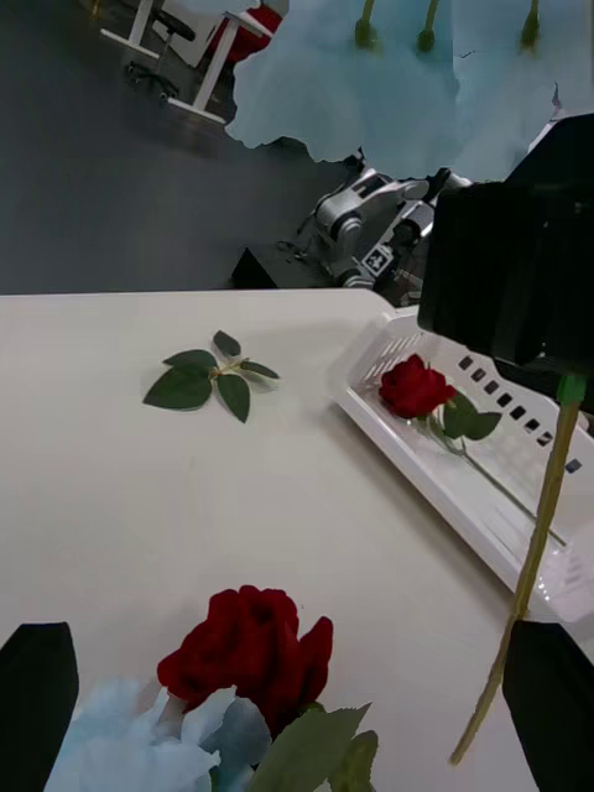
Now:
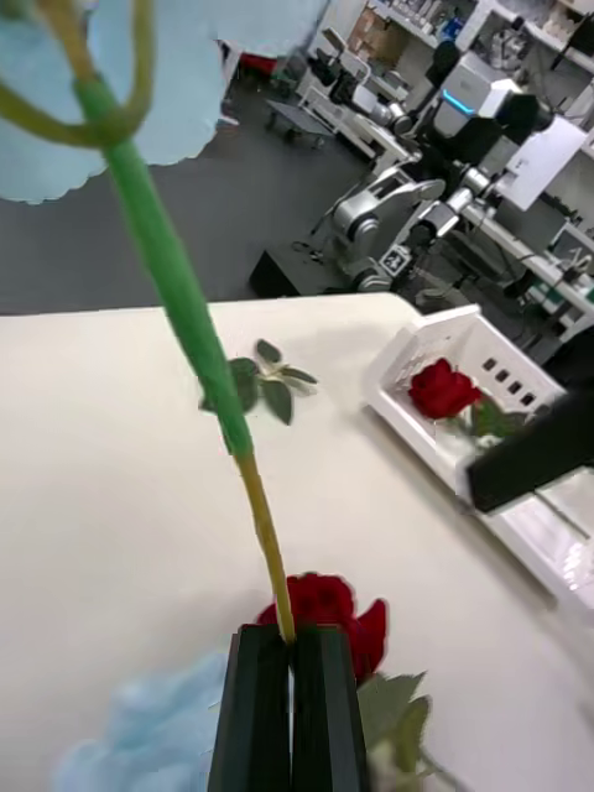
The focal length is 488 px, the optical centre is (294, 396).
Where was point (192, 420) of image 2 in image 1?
[137, 414]
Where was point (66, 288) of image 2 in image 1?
[38, 282]
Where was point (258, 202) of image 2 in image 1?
[242, 200]
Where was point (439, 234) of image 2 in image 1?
[423, 234]
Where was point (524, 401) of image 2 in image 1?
[500, 402]
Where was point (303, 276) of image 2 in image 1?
[286, 275]
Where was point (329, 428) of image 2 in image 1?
[290, 426]
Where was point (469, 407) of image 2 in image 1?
[442, 407]
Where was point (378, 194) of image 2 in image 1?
[361, 193]
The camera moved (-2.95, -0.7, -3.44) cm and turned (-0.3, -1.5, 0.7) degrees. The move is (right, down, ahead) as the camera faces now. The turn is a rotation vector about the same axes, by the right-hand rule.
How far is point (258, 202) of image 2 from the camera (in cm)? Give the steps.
Same point in image 1: (242, 200)
Lens distortion: small
Without the rotation = (242, 200) rotated by (0.3, 1.5, -0.7) degrees = (252, 198)
Parallax in x = 252 - 258 = -6 px, too small to triangulate
Estimated depth ~ 318.3 cm
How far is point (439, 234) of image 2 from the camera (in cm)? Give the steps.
Same point in image 1: (423, 234)
Lens distortion: small
Without the rotation = (423, 234) rotated by (0.3, 1.5, -0.7) degrees = (435, 228)
Parallax in y = 228 - 234 = -6 px, too small to triangulate
Estimated depth ~ 180.0 cm
